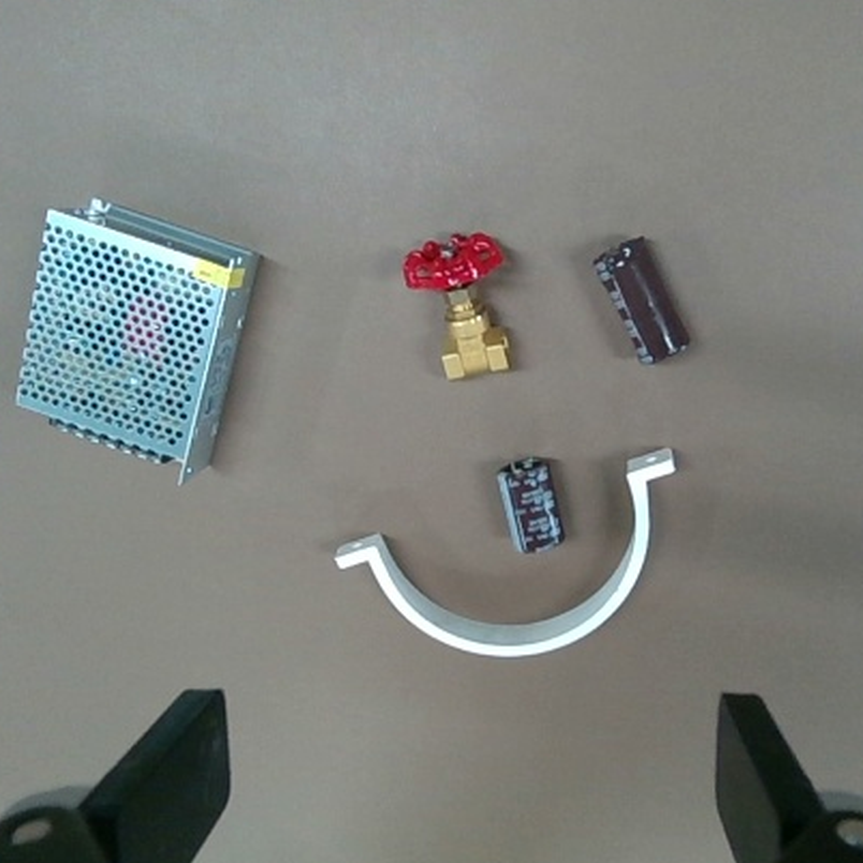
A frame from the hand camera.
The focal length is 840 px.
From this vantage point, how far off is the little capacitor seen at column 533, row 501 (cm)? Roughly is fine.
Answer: 46 cm.
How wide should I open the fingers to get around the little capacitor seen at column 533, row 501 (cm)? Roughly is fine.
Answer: 3 cm.
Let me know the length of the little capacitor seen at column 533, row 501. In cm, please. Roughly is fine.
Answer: 5 cm.
